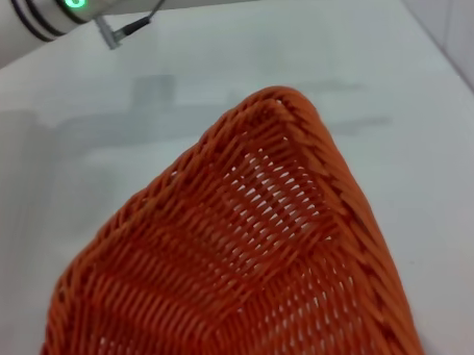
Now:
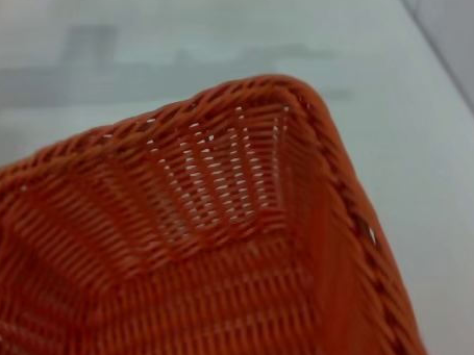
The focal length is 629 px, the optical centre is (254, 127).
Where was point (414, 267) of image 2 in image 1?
[453, 265]
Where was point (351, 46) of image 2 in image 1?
[387, 78]
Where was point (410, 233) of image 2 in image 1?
[449, 237]
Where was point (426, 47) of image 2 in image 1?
[456, 74]
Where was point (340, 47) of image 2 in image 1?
[377, 79]
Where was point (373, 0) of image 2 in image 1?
[406, 36]
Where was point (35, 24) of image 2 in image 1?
[108, 77]
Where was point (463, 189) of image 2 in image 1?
out of view
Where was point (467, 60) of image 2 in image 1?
out of view
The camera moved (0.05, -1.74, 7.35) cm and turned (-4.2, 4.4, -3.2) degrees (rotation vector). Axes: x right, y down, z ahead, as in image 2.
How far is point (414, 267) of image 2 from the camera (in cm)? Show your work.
In image 1: (453, 265)
Lens distortion: small
Corrected for the turn = (453, 265) rotated by (4.2, -4.4, 3.2) degrees = (392, 224)
Parallax in y = 224 - 267 = -43 px
Pixels from centre = 224 - 127 = 97 px
Depth = (focal length * move down - pixels from centre * move ahead) / parallax = (629 * (-1.74) - 97 * 7.35) / (-43) = (-1094.46 - 712.95) / (-43) = -1807.41 / (-43) = 42.0 cm
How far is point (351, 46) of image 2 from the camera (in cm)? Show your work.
In image 1: (387, 78)
Lens distortion: small
Corrected for the turn = (387, 78) rotated by (4.2, -4.4, 3.2) degrees = (342, 38)
Parallax in x = 342 - 351 = -9 px, too small to triangulate
Depth by eye: about 63.0 cm
